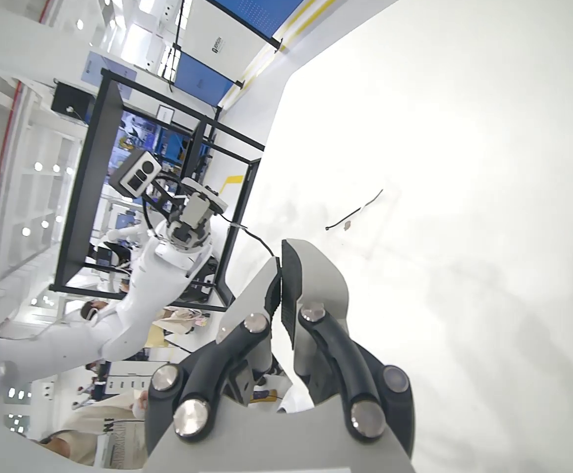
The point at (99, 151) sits 86.6 cm from the camera.
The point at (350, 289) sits 29.6 cm from the camera.
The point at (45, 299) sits 386.2 cm from the camera.
